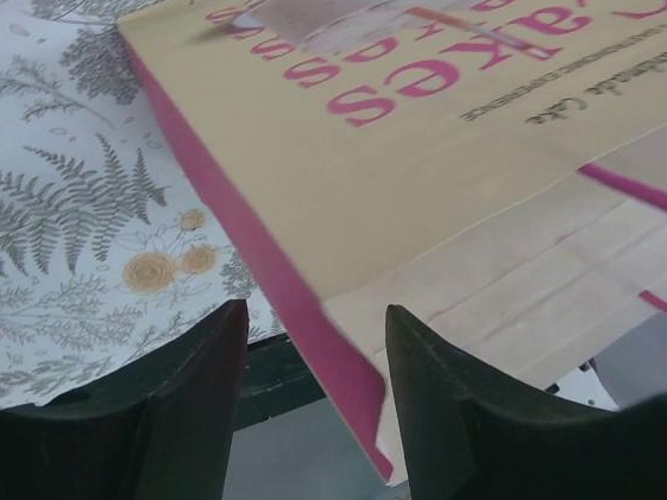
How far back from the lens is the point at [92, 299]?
36.3 cm
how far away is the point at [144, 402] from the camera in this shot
6.8 cm
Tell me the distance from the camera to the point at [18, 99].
27.2 cm
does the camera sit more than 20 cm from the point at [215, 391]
no
